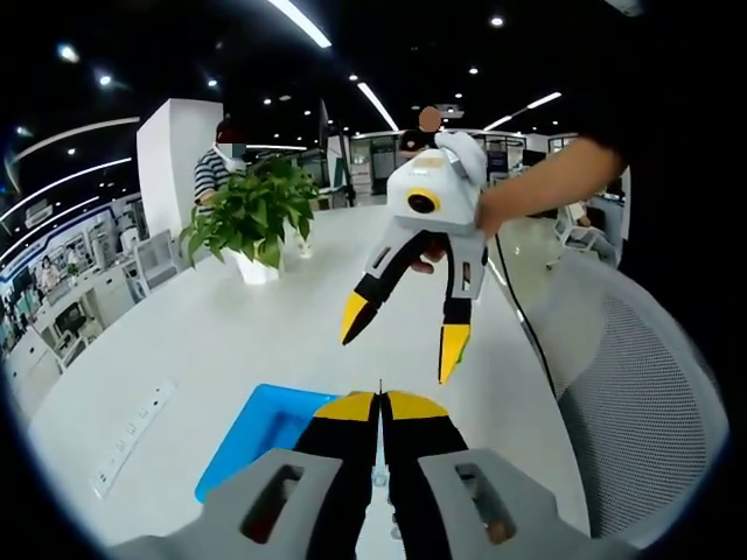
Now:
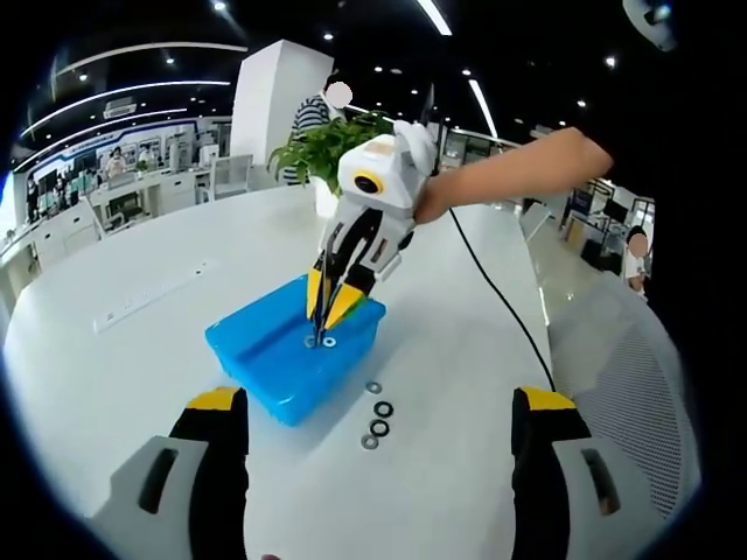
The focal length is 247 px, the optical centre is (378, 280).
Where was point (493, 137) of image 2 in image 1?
[394, 131]
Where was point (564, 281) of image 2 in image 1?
[507, 237]
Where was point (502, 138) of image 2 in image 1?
[403, 129]
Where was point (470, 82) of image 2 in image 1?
[359, 85]
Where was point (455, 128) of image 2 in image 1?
[356, 135]
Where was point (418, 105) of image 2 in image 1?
[314, 125]
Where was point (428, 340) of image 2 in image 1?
hidden
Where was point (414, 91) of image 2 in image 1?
[307, 112]
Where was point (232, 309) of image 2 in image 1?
[207, 439]
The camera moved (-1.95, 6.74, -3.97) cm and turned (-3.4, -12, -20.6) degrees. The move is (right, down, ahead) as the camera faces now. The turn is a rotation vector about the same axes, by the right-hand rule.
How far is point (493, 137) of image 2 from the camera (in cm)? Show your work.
Match in image 1: (394, 131)
Lens distortion: too large to triangulate
Depth by eye ≈ 471.3 cm
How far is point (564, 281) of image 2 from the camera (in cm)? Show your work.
Match in image 1: (507, 237)
Lens distortion: too large to triangulate
Depth by eye ≈ 277.4 cm
